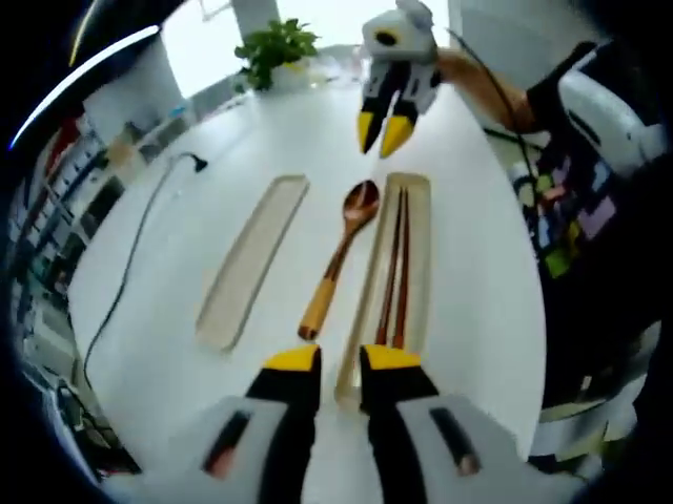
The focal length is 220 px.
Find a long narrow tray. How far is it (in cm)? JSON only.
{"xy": [419, 225], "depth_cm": 21.4}
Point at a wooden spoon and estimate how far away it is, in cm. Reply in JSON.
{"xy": [339, 257], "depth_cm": 19.8}
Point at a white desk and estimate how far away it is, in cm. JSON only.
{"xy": [168, 305], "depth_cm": 19.8}
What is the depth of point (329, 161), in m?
0.31
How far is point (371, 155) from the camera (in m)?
0.31
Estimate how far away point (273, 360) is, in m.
0.08
